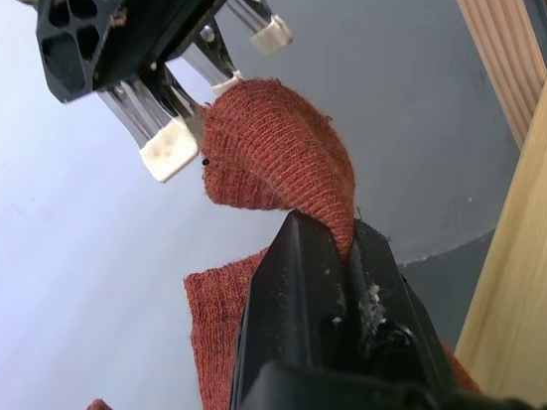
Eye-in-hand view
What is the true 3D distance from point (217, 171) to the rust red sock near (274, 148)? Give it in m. My estimate is 0.018 m.
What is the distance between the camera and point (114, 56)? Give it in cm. Maybe 10.3 cm.
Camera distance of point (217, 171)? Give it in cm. Point (217, 171) sits about 9.6 cm away.
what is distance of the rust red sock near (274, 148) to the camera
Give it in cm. Depth: 8.5 cm.
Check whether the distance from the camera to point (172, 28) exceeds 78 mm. Yes.
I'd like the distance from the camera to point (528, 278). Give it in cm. It's 24.2 cm away.
